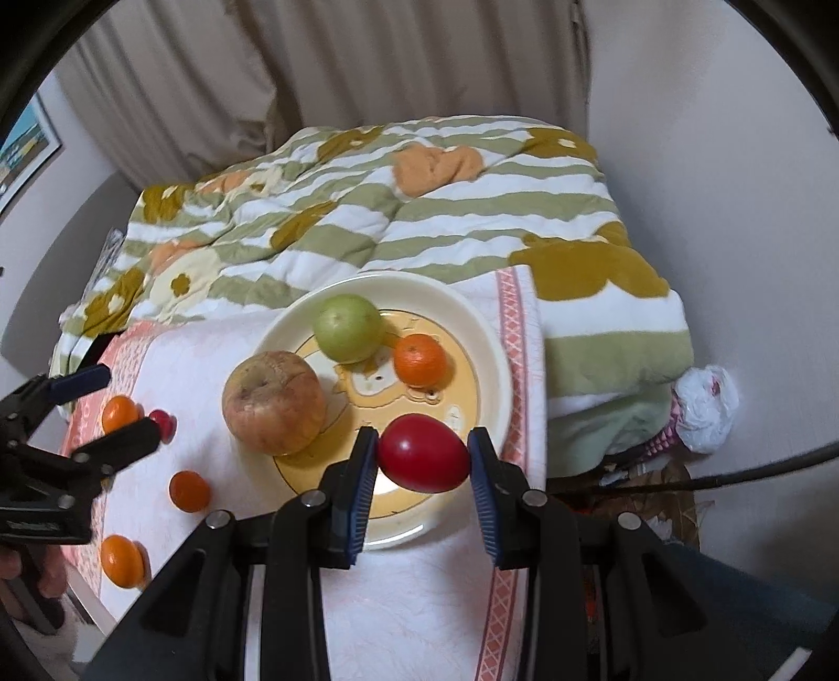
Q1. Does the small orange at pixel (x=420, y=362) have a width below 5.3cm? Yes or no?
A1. Yes.

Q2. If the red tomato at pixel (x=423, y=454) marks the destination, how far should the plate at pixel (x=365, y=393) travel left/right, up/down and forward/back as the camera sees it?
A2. Right by 4.1cm, down by 0.5cm, back by 13.1cm.

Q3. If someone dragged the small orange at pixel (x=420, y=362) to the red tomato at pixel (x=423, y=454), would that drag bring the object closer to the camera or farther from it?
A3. Closer.

